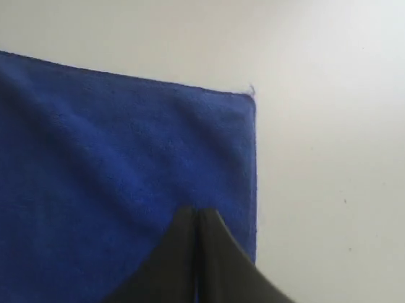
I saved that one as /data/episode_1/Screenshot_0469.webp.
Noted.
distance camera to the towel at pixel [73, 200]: 10.3 in
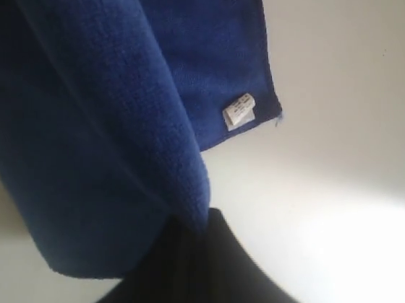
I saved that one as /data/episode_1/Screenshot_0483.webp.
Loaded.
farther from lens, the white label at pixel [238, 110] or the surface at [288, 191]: the surface at [288, 191]
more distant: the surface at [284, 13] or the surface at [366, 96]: the surface at [366, 96]
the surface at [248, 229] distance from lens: 11.8 in
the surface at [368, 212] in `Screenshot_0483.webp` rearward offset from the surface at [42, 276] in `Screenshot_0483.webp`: 9.3 in
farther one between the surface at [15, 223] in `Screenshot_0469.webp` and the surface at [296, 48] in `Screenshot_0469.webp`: the surface at [296, 48] in `Screenshot_0469.webp`
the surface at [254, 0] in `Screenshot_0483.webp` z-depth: 9.8 in
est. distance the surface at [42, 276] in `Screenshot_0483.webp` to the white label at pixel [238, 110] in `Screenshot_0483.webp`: 6.3 in
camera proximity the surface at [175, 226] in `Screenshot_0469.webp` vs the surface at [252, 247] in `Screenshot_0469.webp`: the surface at [175, 226] in `Screenshot_0469.webp`
